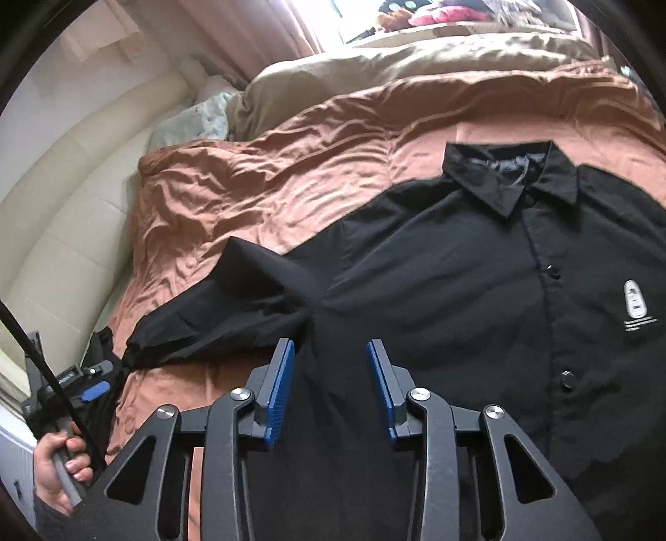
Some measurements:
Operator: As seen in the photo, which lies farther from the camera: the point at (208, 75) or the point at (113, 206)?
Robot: the point at (208, 75)
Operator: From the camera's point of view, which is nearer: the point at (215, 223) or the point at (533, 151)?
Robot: the point at (533, 151)
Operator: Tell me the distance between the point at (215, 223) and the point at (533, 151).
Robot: about 26.6 inches
